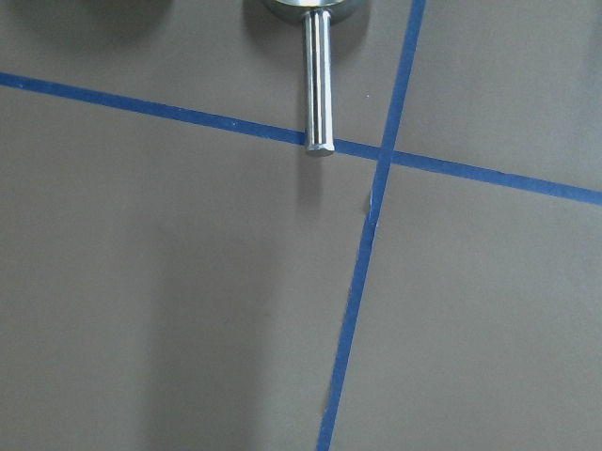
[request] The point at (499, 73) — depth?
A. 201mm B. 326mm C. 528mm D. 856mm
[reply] B
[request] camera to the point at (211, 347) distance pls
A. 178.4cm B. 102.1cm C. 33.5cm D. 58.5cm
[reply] C
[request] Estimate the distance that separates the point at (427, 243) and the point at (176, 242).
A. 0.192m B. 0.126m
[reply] A
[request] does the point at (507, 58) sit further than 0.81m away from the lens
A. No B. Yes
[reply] A
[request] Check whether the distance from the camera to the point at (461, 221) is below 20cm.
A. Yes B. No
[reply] B
